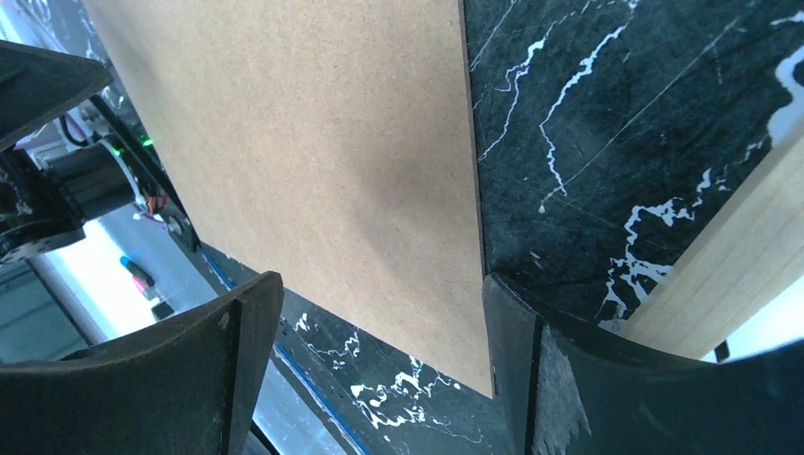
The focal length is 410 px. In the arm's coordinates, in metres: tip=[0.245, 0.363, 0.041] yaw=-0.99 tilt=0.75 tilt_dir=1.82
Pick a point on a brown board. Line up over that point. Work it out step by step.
Brown board: at (300, 97)
Where the gripper would land: (424, 246)
Offset right in the picture ≈ -0.066 m
Offset up in the picture ≈ 0.046 m
Picture right, in the arm's axes = (cos(yaw), sin(yaw)) = (cos(-0.99), sin(-0.99)) = (0.549, -0.836)
Picture up, in the arm's axes = (-sin(yaw), cos(yaw)) = (0.836, 0.549)
Move = offset right × picture right + offset up × picture up = -0.066 × (0.549, -0.836) + 0.046 × (0.836, 0.549) = (0.002, 0.080) m
New position = tip + move = (0.245, 0.363) + (0.002, 0.080) = (0.247, 0.443) m
Distance to move = √(0.002² + 0.080²) = 0.080 m
Lined up to begin with (within 0.02 m)? 0.080 ≥ 0.02, so no
